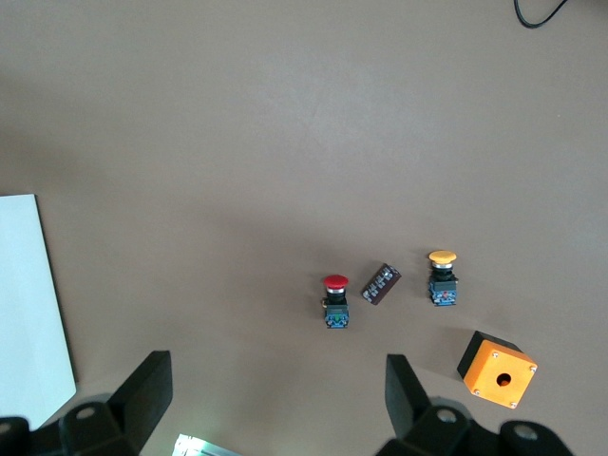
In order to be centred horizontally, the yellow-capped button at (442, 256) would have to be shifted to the left.
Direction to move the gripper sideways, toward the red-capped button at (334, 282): right.
